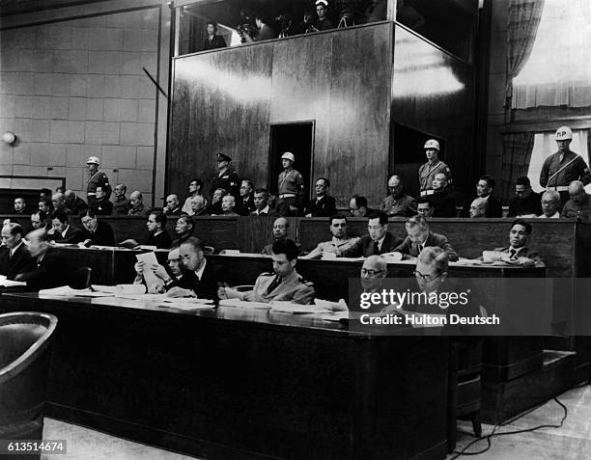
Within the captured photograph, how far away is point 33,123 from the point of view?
483 inches

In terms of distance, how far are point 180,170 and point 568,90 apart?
569 cm

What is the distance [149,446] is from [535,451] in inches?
76.5

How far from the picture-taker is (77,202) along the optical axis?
380 inches

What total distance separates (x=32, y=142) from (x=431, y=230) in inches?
343

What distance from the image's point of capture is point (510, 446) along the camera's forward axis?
138 inches

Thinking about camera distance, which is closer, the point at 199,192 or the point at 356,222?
the point at 356,222

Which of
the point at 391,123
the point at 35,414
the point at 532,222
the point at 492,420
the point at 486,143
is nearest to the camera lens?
the point at 35,414

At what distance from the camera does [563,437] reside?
3693 millimetres

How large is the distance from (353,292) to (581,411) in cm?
165

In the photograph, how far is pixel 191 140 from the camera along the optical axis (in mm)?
10250

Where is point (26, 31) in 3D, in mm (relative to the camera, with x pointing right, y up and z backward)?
(-4902, 3626, -12289)

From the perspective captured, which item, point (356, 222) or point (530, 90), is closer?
point (356, 222)

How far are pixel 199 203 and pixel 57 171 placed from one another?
5.17m

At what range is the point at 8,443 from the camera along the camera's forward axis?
2145 millimetres

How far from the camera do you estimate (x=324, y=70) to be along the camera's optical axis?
29.3 ft

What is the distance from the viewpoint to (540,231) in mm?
5512

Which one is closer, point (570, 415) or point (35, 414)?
point (35, 414)

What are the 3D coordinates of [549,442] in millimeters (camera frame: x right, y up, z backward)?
(1360, -1136, -3604)

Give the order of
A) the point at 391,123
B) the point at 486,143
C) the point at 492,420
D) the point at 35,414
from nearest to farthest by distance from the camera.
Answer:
the point at 35,414 → the point at 492,420 → the point at 391,123 → the point at 486,143

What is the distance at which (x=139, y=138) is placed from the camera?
1199cm

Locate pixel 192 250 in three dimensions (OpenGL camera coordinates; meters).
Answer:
(-0.68, -0.13, -4.48)

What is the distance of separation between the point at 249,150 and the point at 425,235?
4.53m
